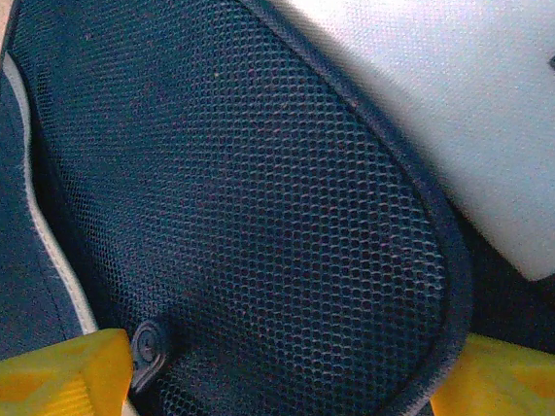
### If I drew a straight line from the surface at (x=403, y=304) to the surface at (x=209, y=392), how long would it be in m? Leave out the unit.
0.054

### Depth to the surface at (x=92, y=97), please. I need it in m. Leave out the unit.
0.136

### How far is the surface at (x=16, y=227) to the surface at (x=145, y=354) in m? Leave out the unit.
0.091

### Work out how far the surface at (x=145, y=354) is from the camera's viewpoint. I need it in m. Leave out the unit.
0.100

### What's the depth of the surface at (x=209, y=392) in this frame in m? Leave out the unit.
0.096

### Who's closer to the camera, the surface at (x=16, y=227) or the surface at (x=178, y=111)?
surface at (x=178, y=111)

